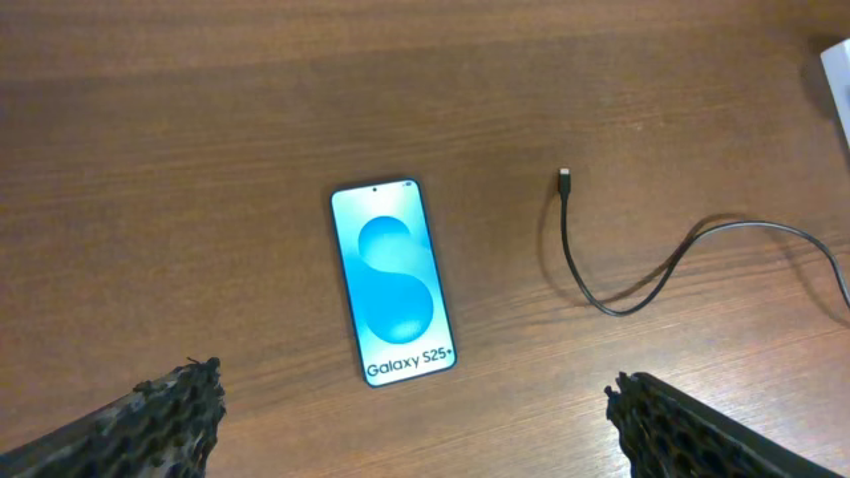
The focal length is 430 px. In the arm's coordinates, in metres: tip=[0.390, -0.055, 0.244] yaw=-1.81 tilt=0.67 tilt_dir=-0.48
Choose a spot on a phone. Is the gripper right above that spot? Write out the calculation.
Phone: at (396, 300)
Spot straight below the gripper: (364, 342)
Gap right in the picture ~ 0.024 m
Gap up in the picture ~ 0.033 m
Picture right, in the arm's axes = (cos(yaw), sin(yaw)) = (cos(-1.81), sin(-1.81)) = (-0.237, -0.972)
Picture up, in the arm's axes = (-sin(yaw), cos(yaw)) = (0.972, -0.237)
Move = gap right * picture right + gap up * picture up = 0.024 * (-0.237, -0.972) + 0.033 * (0.972, -0.237) = (0.026, -0.031) m
New position = tip + move = (0.390, -0.055) + (0.026, -0.031) = (0.416, -0.086) m
Length of the move = sqrt(0.026**2 + (-0.031)**2) = 0.040 m
Lined up (within 0.02 m)? 0.040 >= 0.02, so no
